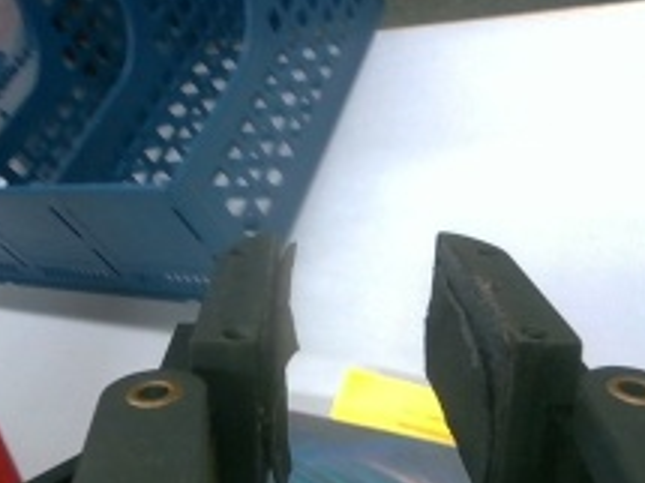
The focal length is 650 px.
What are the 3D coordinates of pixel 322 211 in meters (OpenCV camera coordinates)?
(0.000, -0.017, 0.367)

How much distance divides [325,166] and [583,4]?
1.26 metres

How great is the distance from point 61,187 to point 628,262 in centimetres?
25.7

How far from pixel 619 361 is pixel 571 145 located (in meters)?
0.12

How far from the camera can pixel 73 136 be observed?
43.5 cm

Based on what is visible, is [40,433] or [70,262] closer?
[40,433]

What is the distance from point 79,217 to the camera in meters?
0.32

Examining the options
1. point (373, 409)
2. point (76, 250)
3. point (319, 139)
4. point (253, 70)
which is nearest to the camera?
point (373, 409)

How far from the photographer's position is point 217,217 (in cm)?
30.9

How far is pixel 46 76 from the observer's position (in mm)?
413

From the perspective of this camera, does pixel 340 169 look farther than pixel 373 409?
Yes

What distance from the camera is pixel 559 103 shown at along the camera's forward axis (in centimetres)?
35.0

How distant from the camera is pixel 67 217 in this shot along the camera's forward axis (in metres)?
0.33

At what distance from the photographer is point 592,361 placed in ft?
0.85

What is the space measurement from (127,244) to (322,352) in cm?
11.4

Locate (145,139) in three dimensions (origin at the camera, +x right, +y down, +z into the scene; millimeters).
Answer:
(-103, -59, 375)

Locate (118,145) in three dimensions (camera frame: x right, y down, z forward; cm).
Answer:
(-11.4, -5.4, 36.0)

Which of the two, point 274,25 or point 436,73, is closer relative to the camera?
point 274,25

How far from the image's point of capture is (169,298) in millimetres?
368

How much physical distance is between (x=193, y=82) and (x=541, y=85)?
20.9 centimetres

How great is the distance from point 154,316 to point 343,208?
0.12m

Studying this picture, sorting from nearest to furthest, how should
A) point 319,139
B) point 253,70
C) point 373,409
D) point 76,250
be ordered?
1. point 373,409
2. point 253,70
3. point 76,250
4. point 319,139

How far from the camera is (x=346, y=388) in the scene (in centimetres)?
27.2
